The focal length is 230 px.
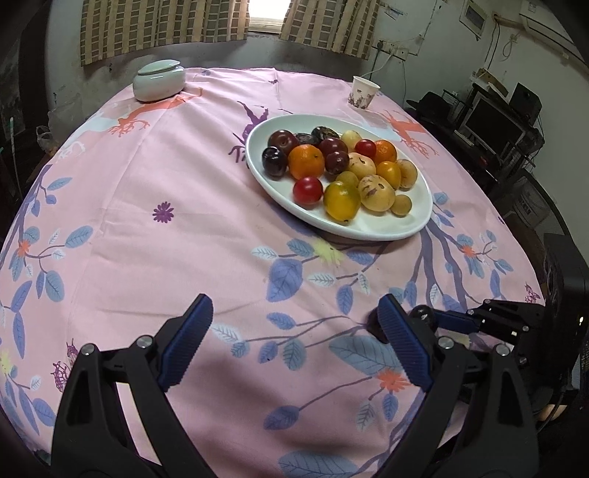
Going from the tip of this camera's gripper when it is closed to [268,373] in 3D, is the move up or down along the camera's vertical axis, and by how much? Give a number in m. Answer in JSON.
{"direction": "down", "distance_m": 0.065}

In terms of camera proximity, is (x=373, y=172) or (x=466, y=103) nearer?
(x=373, y=172)

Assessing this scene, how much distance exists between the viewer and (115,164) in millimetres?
235

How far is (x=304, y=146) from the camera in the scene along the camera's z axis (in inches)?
9.61

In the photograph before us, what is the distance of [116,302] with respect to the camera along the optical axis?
14.0cm

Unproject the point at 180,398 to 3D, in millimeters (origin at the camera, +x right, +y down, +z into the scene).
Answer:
(-79, 114, 110)

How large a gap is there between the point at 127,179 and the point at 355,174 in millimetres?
289

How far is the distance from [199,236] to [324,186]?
0.509 ft

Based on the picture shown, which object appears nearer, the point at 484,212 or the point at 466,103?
the point at 484,212

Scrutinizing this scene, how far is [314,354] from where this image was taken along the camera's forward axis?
15.4 centimetres

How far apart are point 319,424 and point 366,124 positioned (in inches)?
20.20

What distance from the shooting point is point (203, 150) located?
28.0 centimetres

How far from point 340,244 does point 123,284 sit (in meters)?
0.210

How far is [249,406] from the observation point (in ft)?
0.387

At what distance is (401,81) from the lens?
1.062 meters

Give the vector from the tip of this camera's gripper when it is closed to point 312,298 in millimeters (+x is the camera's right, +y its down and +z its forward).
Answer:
(15, 19, 52)

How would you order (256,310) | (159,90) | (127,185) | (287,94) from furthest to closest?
(287,94) > (159,90) > (127,185) > (256,310)

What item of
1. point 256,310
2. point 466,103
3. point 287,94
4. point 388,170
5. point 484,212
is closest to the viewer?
point 256,310

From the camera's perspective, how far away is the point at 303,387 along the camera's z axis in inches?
5.31

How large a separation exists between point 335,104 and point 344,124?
0.193 metres

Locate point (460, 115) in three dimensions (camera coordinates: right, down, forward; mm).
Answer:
(1200, -856, 1141)

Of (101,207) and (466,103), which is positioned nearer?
(101,207)

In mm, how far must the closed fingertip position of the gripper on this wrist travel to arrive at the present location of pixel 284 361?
62

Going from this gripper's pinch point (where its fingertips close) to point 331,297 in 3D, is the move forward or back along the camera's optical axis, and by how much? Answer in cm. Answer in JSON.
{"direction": "forward", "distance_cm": 5.6}

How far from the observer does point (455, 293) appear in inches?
8.38

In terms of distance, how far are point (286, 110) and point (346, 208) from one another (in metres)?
0.296

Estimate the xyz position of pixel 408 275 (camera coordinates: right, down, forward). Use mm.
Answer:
(122, 45, 217)
